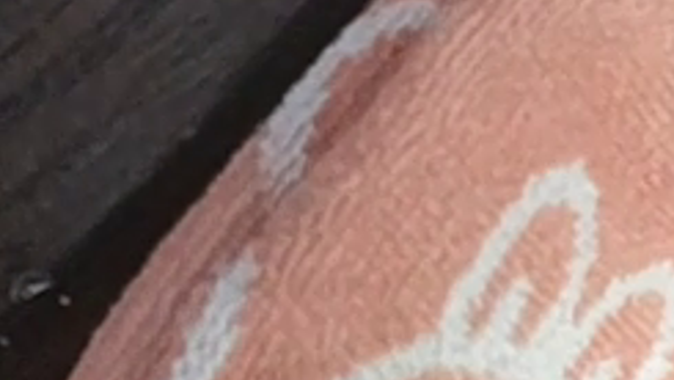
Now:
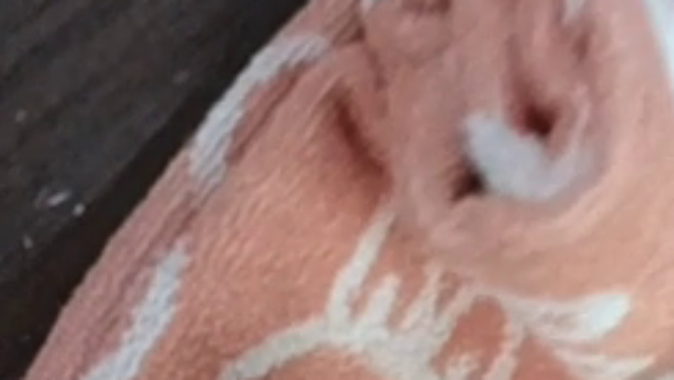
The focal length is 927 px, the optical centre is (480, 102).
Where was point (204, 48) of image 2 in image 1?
[217, 96]
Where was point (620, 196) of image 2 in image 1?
moved
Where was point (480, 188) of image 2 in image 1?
moved
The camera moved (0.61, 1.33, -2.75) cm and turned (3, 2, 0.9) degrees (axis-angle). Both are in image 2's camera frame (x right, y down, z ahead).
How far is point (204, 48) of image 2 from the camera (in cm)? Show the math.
Same point in image 1: (217, 96)
Lens distortion: too large to triangulate
Estimated depth ≈ 13.2 cm
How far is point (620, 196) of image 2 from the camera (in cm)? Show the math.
Same point in image 1: it moved, so can't triangulate
Estimated depth ≈ 9.3 cm
